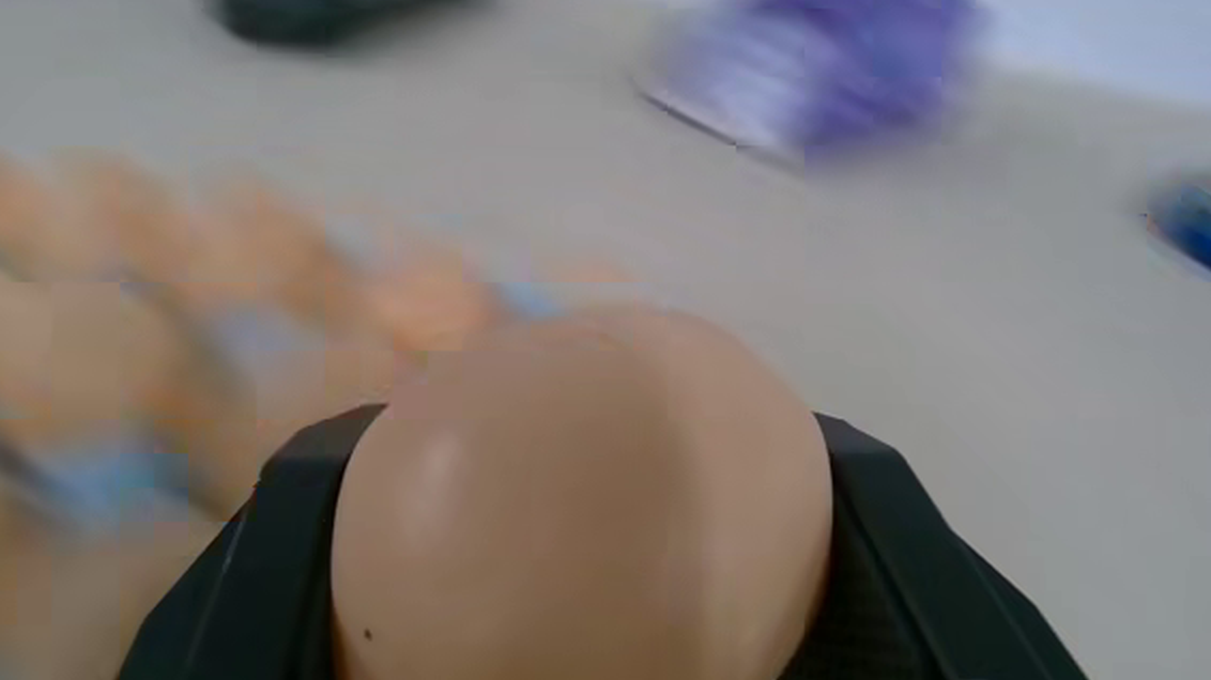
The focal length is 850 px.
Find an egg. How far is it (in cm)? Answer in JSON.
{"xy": [580, 546], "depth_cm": 6.3}
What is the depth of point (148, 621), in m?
0.063
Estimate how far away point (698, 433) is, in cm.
6.8
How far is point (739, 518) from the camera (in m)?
0.065
